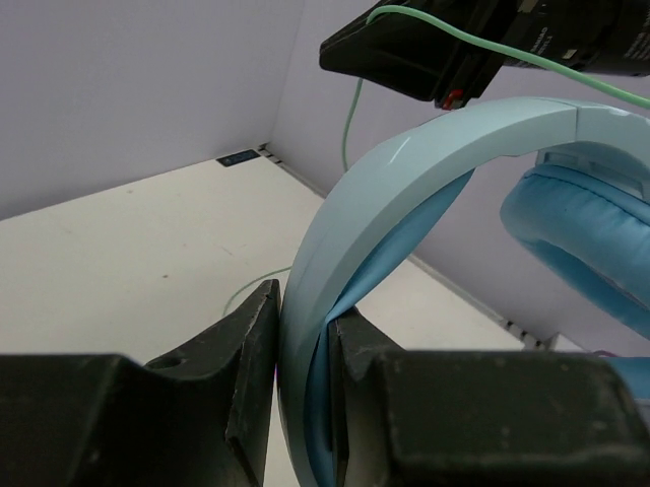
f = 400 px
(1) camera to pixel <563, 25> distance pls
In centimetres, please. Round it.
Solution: 22 cm
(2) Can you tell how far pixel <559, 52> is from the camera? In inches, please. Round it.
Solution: 9 in
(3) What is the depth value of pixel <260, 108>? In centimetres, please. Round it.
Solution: 87 cm
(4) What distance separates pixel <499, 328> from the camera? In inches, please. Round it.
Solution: 28 in
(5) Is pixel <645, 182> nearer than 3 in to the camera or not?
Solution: No
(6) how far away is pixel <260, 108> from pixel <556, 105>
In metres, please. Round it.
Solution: 0.83 m
